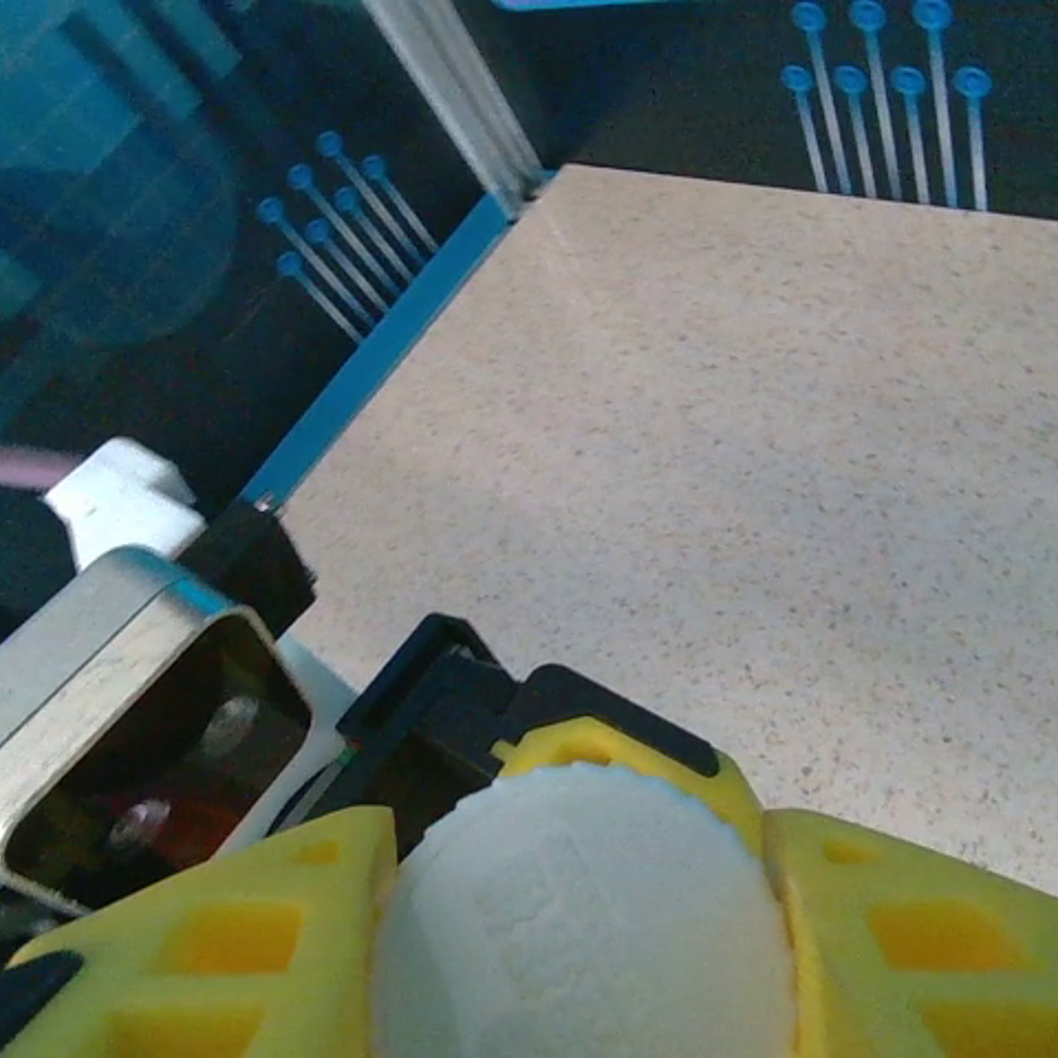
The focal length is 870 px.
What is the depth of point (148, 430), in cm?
66.3
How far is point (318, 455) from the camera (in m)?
0.71
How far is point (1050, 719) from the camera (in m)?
0.36
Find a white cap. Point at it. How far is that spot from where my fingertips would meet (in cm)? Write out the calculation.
Where the fingertips would meet: at (584, 858), depth: about 9.3 cm
White cap: at (580, 913), depth: about 7.6 cm
Ahead = object depth - fingertip depth = 7.6 - 9.3 = -1.7 cm
Right of the fingertips: about -0.1 cm
Down from the fingertips: about -0.2 cm
Straight-line distance = sqrt(ahead^2 + right^2 + down^2) = sqrt((-1.7)^2 + (-0.1)^2 + (-0.2)^2) = 1.7 cm
